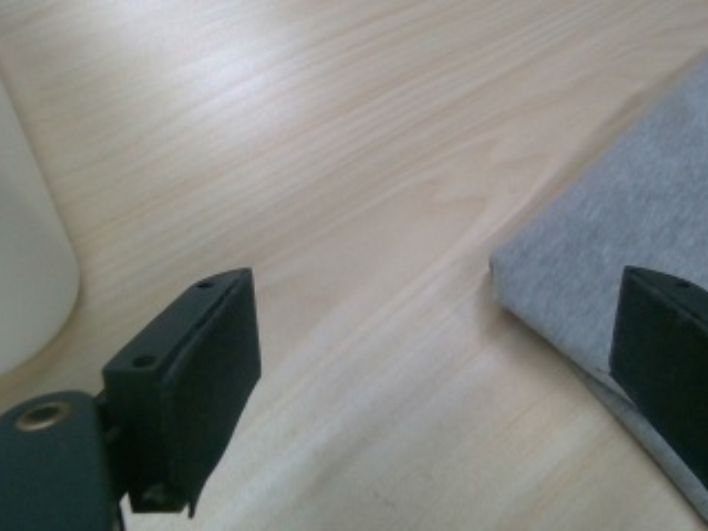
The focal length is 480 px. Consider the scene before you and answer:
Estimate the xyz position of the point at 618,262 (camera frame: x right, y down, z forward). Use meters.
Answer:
(0.092, -0.001, 0.161)

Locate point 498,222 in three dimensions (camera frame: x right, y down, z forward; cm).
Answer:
(6.3, -1.9, 20.4)

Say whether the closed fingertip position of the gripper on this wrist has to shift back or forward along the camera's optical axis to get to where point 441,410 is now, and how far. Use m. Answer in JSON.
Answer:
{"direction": "forward", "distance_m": 0.052}

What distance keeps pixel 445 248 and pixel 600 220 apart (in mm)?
60

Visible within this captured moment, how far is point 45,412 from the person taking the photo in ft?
0.217

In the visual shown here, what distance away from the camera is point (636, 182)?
0.572ft

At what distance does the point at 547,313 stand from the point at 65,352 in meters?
0.171

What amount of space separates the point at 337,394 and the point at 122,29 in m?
0.240

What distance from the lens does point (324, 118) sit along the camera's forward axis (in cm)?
23.7

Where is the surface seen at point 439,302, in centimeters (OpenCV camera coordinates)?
(3.3, 1.4, 18.5)

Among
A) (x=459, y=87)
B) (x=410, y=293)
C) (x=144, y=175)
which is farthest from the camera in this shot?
(x=459, y=87)

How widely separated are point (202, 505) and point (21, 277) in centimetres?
11.5

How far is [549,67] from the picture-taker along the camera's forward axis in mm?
257

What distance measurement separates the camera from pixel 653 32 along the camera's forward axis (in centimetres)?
27.5

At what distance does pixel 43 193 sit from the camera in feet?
0.705

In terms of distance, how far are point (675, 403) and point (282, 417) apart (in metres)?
0.121

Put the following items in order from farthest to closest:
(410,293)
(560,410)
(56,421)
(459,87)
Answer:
(459,87), (410,293), (560,410), (56,421)

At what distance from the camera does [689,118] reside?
18.0 centimetres

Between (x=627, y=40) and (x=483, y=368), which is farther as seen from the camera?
(x=627, y=40)

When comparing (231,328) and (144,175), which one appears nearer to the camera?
(231,328)

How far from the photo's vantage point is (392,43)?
10.55 inches

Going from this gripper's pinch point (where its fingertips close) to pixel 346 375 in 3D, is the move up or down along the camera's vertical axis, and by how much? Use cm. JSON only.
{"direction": "down", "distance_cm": 3.1}

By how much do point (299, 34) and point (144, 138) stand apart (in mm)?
106

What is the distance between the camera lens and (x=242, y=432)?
0.163 meters

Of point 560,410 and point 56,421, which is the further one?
point 560,410

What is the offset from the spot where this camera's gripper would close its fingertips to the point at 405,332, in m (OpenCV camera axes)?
(0.002, 0.018, 0.066)

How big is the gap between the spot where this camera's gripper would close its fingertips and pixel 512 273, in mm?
64
